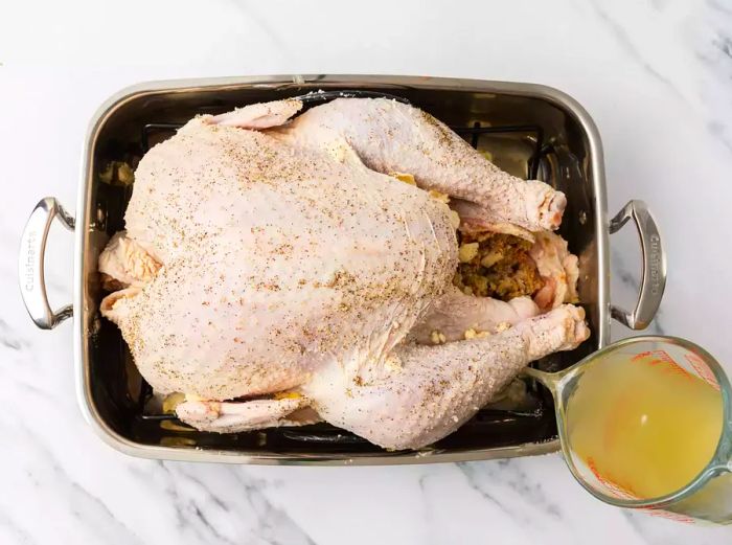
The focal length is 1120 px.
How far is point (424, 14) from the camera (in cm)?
99.9
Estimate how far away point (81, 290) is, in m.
0.86
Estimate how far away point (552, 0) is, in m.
1.00
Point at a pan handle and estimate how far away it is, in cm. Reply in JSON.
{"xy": [37, 263], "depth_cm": 84.6}
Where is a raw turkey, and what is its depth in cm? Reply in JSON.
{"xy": [325, 274], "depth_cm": 79.9}
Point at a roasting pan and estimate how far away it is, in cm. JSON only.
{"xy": [469, 112], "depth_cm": 93.4}
